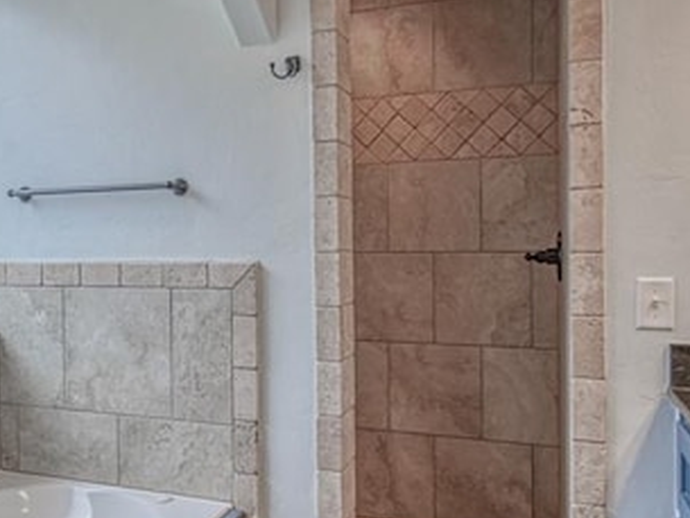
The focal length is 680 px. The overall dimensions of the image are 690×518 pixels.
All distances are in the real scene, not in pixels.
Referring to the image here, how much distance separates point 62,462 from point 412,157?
1977 mm

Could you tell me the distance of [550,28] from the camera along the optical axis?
3.05m

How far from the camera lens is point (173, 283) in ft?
7.20

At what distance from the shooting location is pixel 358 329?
3329mm

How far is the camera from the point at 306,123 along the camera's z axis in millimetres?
2050

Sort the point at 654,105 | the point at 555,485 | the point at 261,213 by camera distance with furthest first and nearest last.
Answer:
1. the point at 555,485
2. the point at 261,213
3. the point at 654,105

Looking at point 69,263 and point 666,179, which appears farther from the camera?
point 69,263

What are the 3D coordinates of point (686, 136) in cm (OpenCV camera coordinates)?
(84, -31, 178)

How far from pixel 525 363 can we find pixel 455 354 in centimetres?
30

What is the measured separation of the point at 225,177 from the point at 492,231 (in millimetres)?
1432

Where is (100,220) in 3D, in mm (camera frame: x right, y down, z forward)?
(-859, -135, 2290)

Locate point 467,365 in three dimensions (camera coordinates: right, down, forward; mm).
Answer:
(539, 479, 3192)

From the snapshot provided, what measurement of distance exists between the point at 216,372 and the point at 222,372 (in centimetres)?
2

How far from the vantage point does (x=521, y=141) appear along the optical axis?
10.1ft

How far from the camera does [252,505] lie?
2135mm

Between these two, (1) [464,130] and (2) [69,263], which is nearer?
(2) [69,263]

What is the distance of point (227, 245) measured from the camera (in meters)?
2.15

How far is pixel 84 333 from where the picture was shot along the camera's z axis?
2.29 metres

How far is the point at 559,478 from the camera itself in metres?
2.94

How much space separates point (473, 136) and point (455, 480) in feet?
5.16

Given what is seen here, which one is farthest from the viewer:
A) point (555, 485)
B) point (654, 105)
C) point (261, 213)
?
point (555, 485)

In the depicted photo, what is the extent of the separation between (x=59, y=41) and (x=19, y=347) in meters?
1.12
